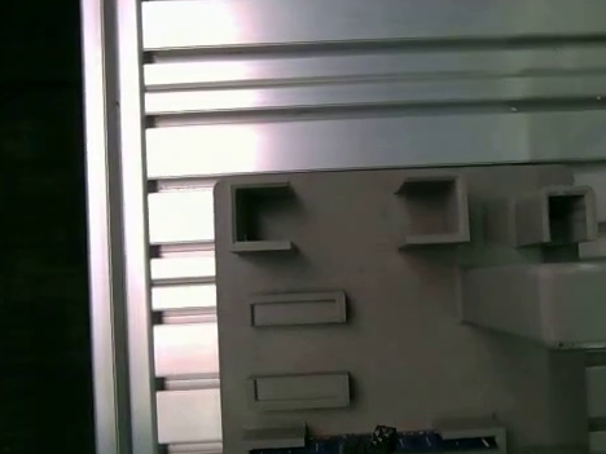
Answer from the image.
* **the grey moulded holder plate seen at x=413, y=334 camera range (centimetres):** 29.5
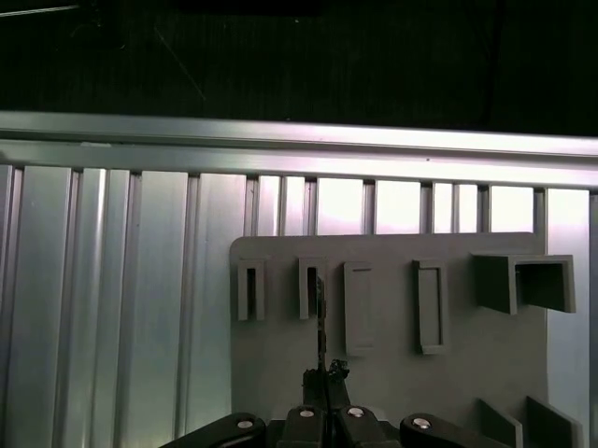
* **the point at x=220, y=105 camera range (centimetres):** 105.4
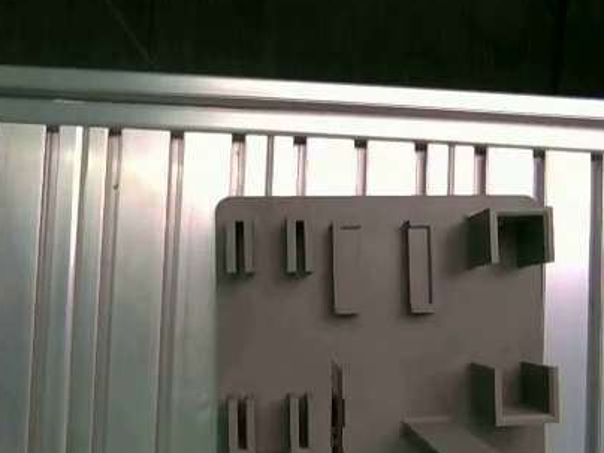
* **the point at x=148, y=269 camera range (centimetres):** 37.2
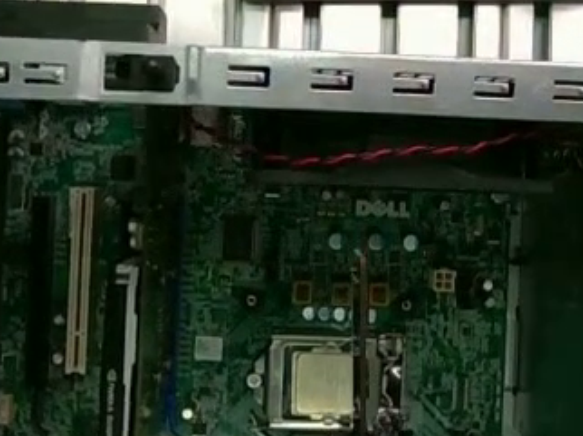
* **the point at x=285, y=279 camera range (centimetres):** 34.9
